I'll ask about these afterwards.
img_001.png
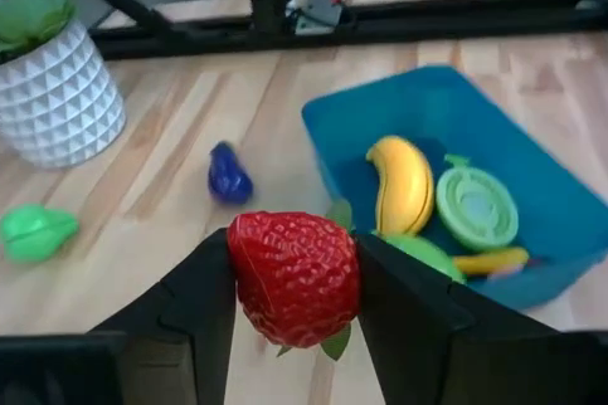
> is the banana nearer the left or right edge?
right
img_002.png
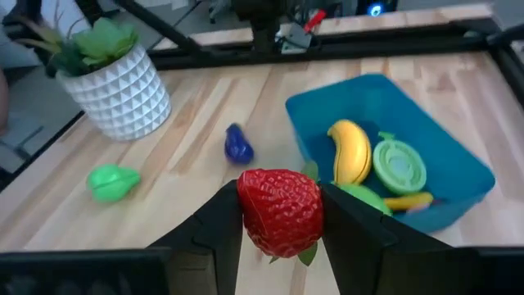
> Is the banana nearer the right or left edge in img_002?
right
